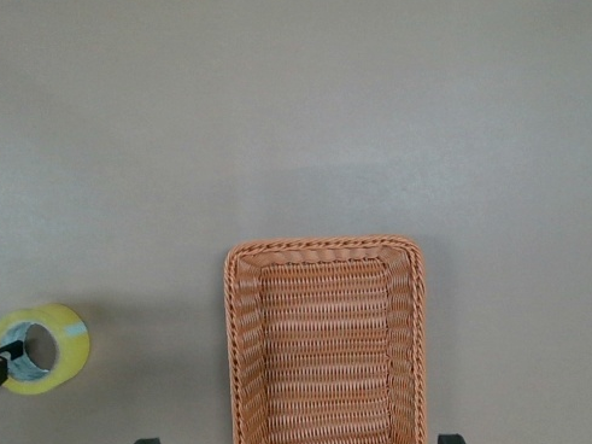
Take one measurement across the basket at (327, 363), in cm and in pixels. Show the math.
Real span ≈ 23.8 cm
Edges: (230, 373), (423, 366)
Span in pixels = √((423 - 230)² + (373 - 366)²) = 193 px
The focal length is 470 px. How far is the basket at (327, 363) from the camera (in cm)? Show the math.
Depth = focal length · real span / span in pixels = 470 · 23.8 / 193 = 58.0 cm
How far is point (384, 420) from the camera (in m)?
0.644
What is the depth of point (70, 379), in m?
0.635
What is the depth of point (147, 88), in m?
0.603
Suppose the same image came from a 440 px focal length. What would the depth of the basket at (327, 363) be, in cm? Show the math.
Depth = focal length · real span / span in pixels = 440 · 23.8 / 193 = 54.3 cm
